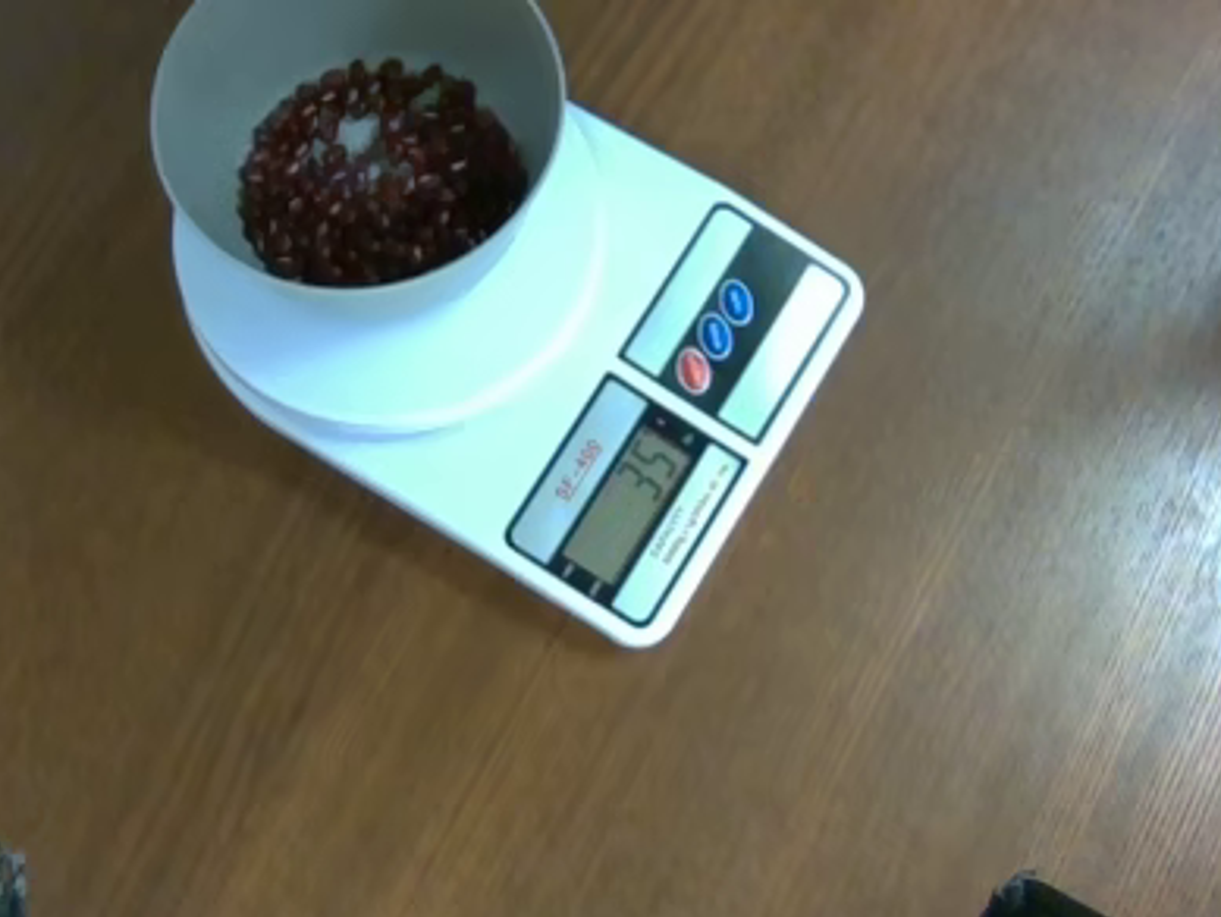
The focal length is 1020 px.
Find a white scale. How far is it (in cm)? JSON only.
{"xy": [566, 409], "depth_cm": 33.8}
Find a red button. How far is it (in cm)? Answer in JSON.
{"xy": [692, 365], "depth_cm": 34.4}
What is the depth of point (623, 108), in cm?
38.5
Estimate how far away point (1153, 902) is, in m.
0.325
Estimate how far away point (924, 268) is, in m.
0.368
